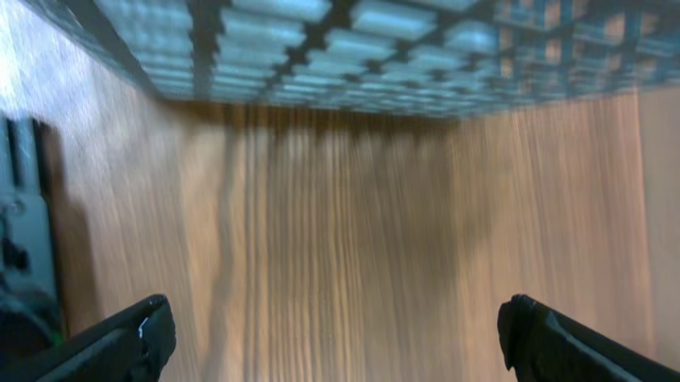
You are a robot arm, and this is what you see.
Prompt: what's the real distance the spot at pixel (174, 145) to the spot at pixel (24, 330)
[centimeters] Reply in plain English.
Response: As the crow flies, the spot at pixel (174, 145) to the spot at pixel (24, 330) is 15.2cm.

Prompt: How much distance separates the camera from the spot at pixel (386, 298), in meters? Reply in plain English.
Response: The spot at pixel (386, 298) sits 0.350m from the camera.

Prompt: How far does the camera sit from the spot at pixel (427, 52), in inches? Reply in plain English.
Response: The z-distance from the camera to the spot at pixel (427, 52) is 5.7in.

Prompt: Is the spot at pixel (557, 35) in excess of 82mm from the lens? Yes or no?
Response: yes

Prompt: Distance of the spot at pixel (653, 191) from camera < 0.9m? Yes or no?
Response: yes

